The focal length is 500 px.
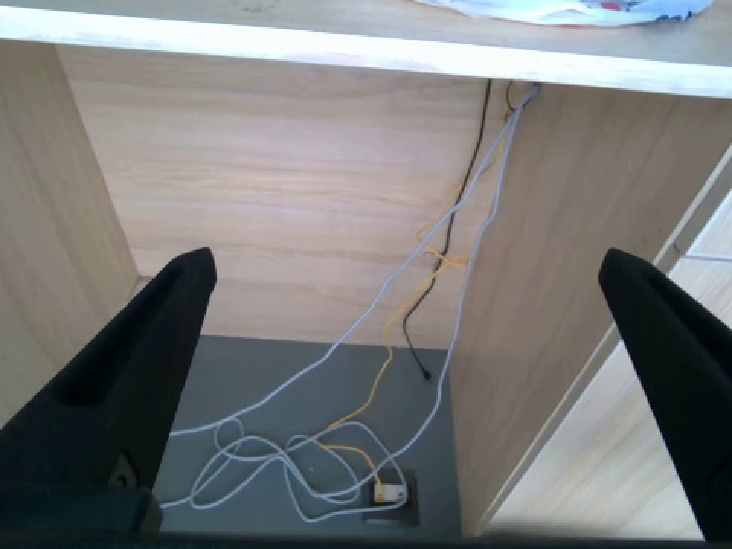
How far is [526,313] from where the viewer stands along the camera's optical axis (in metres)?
0.74

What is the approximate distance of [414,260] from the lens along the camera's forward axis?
1080mm

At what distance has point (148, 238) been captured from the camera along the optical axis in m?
1.08

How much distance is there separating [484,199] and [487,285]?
0.16m

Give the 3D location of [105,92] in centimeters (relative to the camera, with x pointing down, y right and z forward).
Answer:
(-29.5, -42.1, 85.9)

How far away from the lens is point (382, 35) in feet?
0.94

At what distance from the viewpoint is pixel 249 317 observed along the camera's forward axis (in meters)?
1.25

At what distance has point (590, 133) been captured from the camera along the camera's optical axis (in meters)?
0.58

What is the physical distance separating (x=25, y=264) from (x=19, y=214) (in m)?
0.07

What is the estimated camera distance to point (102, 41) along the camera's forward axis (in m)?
0.30

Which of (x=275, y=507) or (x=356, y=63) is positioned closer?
(x=356, y=63)

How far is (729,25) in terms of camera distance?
0.35m

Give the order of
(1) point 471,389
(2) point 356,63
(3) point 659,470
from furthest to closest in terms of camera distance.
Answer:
(1) point 471,389 → (3) point 659,470 → (2) point 356,63

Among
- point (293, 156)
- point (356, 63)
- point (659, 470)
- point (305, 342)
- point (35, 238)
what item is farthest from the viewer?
point (305, 342)

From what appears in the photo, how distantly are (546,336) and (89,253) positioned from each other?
0.79 m

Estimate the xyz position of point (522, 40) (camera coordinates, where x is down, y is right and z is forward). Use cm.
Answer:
(-13.2, 8.9, 29.5)

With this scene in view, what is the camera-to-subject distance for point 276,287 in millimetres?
1169

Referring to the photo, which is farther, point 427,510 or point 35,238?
point 427,510

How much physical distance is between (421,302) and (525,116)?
0.49 m

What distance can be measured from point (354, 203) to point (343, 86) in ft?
0.76

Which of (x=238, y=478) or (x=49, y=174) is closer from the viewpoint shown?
(x=49, y=174)

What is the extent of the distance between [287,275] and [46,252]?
45.8cm

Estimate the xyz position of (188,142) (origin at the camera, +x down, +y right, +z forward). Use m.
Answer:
(-0.229, -0.308, 0.918)
